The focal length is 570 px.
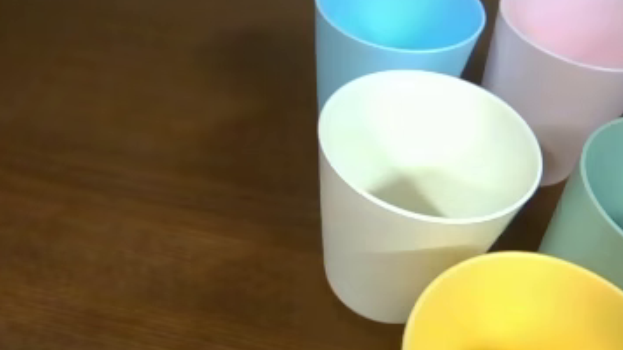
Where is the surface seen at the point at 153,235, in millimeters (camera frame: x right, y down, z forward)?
(-75, 29, 267)

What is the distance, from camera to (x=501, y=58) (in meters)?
0.266

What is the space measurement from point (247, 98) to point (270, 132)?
3.2 cm

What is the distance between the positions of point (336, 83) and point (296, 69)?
110 mm

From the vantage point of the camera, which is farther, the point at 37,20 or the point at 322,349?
the point at 37,20

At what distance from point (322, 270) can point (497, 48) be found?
0.425 ft

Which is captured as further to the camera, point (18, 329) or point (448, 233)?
point (18, 329)

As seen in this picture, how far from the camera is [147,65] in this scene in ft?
1.182

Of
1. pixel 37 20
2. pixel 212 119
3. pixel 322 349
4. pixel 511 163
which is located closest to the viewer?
pixel 511 163

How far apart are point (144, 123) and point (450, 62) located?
17.2 cm

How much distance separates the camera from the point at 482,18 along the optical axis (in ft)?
0.844

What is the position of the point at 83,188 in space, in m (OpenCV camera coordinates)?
(-0.115, 0.007, 0.286)

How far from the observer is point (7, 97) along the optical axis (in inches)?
13.03

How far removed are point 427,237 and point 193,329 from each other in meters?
0.112

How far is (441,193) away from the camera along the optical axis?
0.808ft

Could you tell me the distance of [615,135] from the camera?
0.211 meters

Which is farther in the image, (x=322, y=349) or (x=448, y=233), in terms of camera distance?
(x=322, y=349)

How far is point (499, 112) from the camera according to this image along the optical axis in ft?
0.704

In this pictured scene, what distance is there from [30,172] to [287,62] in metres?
0.169

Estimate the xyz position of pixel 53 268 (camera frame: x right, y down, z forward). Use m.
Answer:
(-0.116, 0.042, 0.250)

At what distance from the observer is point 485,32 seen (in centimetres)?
41.3

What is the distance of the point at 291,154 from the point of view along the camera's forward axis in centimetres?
31.3

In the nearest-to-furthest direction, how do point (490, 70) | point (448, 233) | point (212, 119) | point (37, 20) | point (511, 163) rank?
point (448, 233) → point (511, 163) → point (490, 70) → point (212, 119) → point (37, 20)
